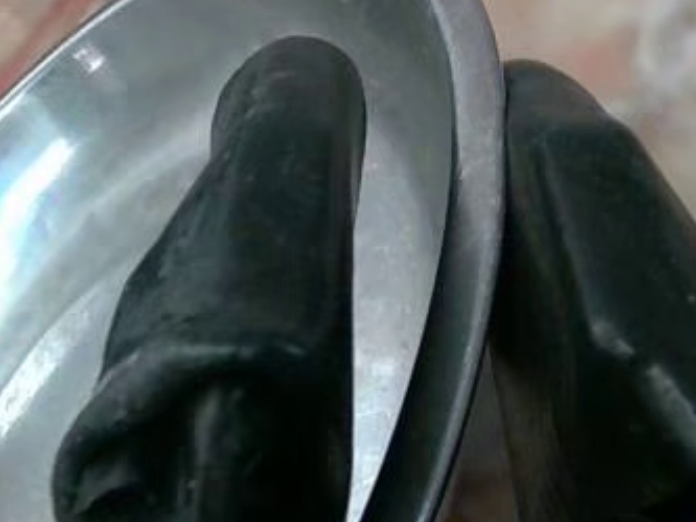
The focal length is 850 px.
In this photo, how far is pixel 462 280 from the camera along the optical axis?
72 millimetres

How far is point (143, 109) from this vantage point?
204 mm

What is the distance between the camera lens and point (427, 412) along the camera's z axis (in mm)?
70

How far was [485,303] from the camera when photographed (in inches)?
2.79

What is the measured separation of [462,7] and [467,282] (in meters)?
0.050

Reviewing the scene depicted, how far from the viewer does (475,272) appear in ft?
0.237

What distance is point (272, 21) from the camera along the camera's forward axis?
173mm

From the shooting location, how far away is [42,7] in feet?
1.648

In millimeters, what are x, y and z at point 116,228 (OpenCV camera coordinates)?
(-55, -8, 205)

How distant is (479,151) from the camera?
8.1 cm

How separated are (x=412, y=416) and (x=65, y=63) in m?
0.166

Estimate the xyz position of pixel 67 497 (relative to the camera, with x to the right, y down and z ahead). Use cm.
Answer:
(-2.2, 1.8, 6.8)

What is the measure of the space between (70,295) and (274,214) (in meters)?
0.153

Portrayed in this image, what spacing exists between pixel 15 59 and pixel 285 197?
43.5cm

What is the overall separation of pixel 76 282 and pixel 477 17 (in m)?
0.134

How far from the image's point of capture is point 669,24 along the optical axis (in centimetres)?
17.7

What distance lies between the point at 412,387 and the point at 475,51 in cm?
4.5

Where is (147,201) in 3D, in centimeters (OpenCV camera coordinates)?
(-4.7, -1.5, 20.3)
